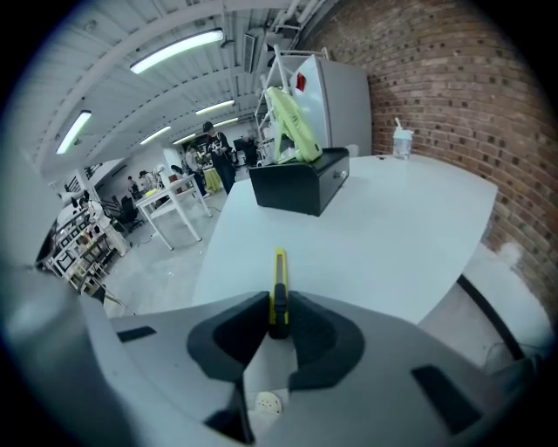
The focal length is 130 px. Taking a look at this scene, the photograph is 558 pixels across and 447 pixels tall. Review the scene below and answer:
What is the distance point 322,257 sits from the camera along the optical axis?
14.6cm

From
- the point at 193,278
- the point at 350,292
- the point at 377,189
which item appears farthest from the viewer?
the point at 193,278

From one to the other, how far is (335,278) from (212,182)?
4171mm

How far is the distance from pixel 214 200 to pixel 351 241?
3387mm

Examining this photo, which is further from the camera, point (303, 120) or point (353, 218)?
point (303, 120)

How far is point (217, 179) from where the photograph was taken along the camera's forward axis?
353.5 cm

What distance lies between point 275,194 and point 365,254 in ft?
0.577

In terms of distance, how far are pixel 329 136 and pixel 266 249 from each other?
1122 mm

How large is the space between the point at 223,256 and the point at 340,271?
0.502ft

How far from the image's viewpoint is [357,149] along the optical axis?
63.1 centimetres

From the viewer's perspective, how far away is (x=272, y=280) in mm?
135

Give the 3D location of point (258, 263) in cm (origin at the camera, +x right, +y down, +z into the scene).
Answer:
(-2.6, 4.6, 15.7)

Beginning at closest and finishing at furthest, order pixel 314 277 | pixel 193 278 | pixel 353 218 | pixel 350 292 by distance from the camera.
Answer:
1. pixel 350 292
2. pixel 314 277
3. pixel 353 218
4. pixel 193 278

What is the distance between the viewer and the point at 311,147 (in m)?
0.246

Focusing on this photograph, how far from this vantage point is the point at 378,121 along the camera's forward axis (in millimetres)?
880

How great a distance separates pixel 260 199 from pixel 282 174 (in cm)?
8.5

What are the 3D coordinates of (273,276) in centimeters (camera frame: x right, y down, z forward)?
(-0.7, 5.5, 13.8)

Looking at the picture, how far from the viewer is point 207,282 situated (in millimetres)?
145

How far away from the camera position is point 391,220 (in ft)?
0.559

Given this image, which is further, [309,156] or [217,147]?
[217,147]

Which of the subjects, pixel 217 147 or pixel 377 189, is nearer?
pixel 377 189

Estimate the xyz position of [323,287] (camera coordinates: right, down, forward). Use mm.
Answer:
(42, 59, 117)

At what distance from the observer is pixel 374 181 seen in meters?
0.301
